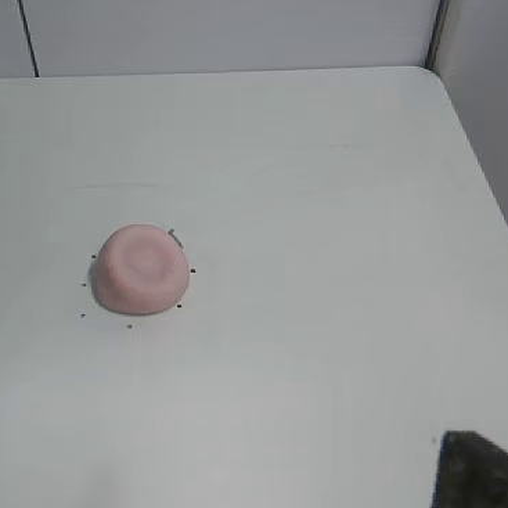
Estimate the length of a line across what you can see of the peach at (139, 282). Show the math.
Actual size ~ 6.4 cm
Edges: (139, 224), (139, 316)
Size in the image = 316 - 224 = 92 px
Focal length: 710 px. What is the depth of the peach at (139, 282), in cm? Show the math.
Distance from the camera = focal length * actual size / size in the image = 710 * 6.4 / 92 = 49.4 cm
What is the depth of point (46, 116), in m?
0.660
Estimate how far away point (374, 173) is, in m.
0.597
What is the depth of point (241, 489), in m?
0.387
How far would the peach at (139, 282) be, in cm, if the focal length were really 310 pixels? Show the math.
Distance from the camera = focal length * actual size / size in the image = 310 * 6.4 / 92 = 21.6 cm
